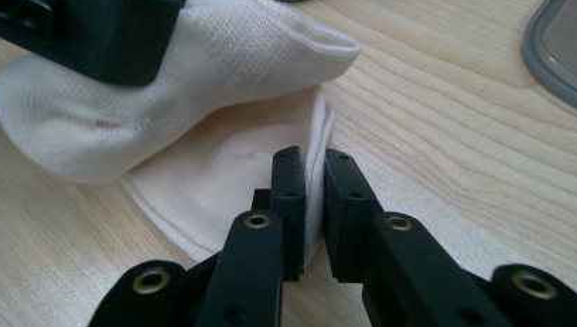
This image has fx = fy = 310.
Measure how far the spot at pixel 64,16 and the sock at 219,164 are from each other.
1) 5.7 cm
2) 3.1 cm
1
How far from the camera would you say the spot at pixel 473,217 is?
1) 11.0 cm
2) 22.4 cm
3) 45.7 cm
1
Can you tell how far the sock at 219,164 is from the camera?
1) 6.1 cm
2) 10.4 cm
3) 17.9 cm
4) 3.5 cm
2
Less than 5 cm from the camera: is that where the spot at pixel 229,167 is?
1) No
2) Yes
1
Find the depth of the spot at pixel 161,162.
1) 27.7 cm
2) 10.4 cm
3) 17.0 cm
2
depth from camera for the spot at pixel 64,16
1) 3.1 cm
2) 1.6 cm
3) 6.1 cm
3
